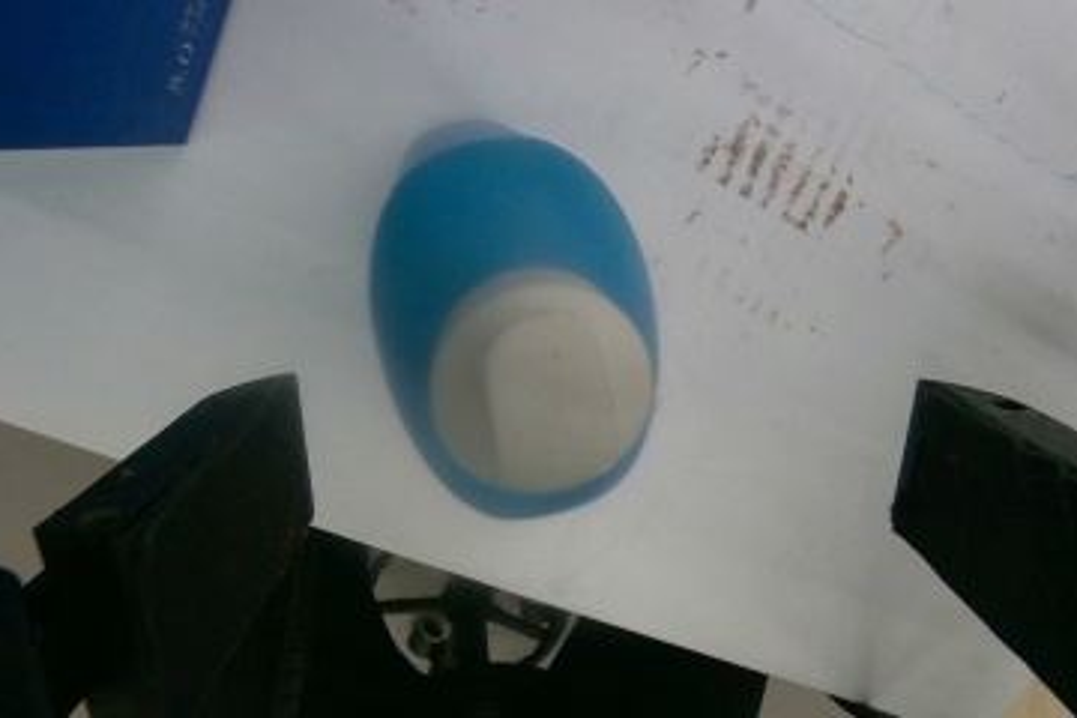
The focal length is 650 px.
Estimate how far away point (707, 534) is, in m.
0.339
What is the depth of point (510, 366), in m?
0.083
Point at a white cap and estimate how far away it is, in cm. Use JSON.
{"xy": [542, 381], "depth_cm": 8.3}
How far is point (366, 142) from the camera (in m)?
0.253
